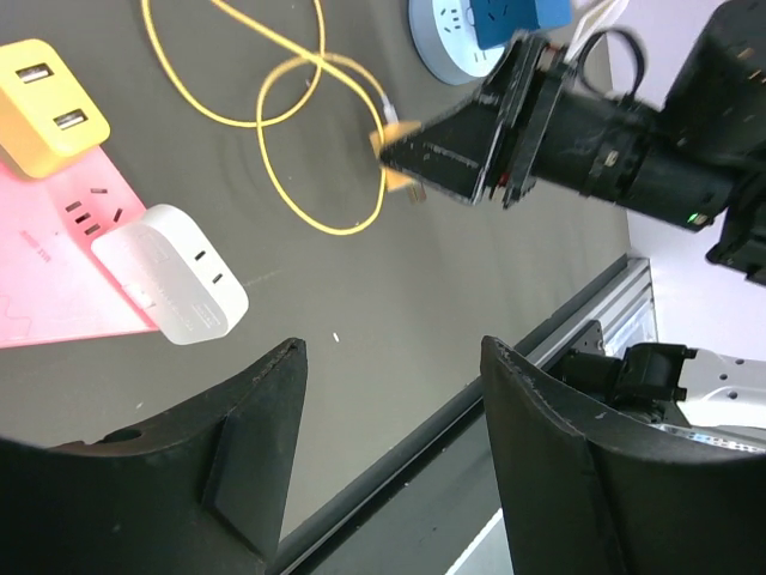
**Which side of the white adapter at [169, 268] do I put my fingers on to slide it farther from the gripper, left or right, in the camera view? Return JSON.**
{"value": "right"}

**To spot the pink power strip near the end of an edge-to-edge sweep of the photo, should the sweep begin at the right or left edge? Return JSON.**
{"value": "right"}

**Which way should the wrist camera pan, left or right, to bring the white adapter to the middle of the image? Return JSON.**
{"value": "left"}

